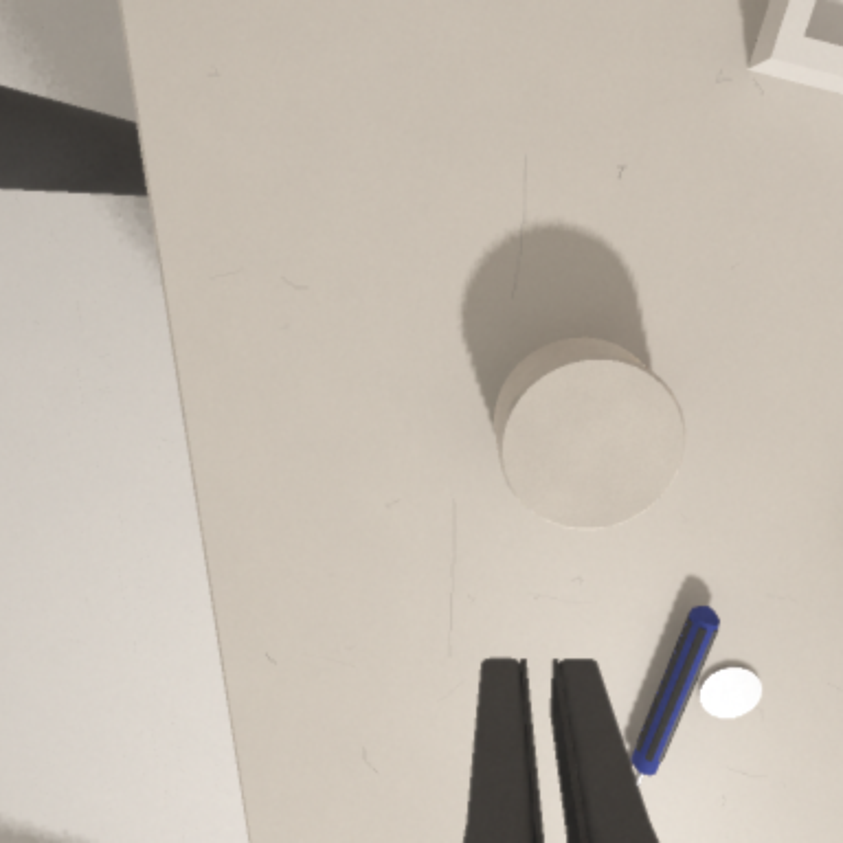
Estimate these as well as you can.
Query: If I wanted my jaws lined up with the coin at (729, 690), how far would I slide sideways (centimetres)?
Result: It comes to 9.1 centimetres right.
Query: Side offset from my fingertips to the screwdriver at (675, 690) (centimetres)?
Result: Approximately 6.6 centimetres right.
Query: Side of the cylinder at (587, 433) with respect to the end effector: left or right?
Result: Right!
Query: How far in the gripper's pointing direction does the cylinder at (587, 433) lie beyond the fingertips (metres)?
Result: 0.091 metres from the fingertips.
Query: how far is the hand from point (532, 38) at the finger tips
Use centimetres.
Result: My estimate: 16.9 centimetres.
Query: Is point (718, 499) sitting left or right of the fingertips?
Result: Should be right.
